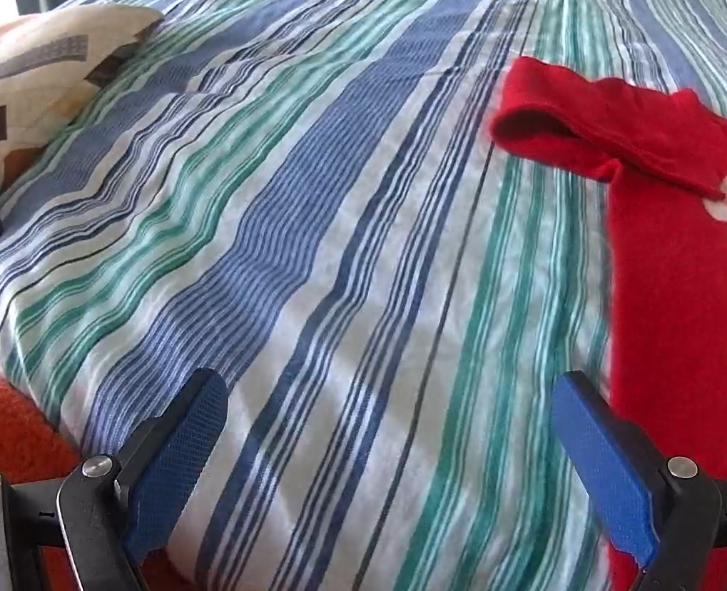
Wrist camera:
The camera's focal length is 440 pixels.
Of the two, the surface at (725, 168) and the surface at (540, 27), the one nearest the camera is the surface at (725, 168).
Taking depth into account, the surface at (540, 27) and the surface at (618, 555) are 549 mm apart.
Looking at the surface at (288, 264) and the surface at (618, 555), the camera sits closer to the surface at (618, 555).
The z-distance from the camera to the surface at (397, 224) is 247 mm.
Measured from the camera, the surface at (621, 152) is 266 mm away.
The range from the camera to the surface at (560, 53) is 393 mm.
